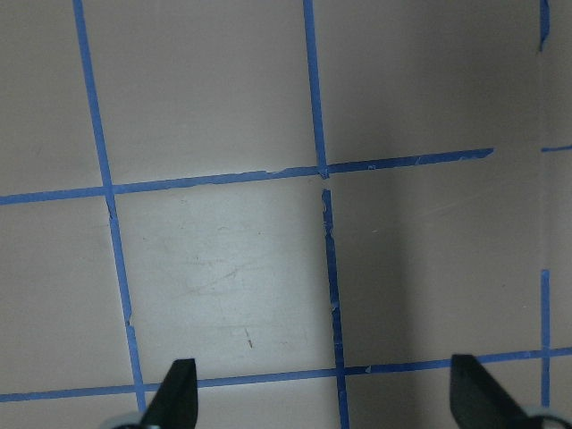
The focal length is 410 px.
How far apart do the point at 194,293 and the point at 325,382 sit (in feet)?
0.614

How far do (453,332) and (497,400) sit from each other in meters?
0.400

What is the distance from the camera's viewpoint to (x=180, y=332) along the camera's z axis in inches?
19.06

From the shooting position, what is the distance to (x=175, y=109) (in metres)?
0.445

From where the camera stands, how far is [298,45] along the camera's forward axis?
434 millimetres

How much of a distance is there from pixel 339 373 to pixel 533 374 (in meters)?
0.229

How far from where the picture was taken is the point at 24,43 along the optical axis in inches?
17.17

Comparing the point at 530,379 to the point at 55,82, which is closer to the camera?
the point at 55,82

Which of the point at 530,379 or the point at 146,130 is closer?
the point at 146,130

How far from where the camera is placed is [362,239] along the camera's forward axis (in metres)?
0.466

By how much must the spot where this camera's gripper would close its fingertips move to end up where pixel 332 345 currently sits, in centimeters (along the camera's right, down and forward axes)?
(3.9, 9.4, 32.5)

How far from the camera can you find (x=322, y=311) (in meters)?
0.479

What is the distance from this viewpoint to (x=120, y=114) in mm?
447

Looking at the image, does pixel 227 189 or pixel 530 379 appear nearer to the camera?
pixel 227 189

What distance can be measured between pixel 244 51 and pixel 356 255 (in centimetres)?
25.2

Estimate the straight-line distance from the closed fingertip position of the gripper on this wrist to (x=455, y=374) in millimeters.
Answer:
49

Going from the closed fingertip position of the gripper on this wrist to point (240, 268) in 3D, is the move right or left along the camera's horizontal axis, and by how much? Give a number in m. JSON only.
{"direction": "left", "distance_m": 0.067}

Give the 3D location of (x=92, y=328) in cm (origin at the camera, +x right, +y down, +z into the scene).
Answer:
(-22.9, 13.1, 48.4)

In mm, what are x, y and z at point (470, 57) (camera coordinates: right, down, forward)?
(191, -167, 435)

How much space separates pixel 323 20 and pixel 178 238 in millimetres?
281

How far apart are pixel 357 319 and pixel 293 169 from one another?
18.8 centimetres

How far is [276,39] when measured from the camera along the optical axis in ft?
1.422

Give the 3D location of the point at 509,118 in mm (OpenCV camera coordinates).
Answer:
(237, -105, 444)

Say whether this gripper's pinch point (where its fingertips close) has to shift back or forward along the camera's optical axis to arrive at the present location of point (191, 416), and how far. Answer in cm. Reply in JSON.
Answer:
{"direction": "back", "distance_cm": 2.2}

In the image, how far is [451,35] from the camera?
0.431m
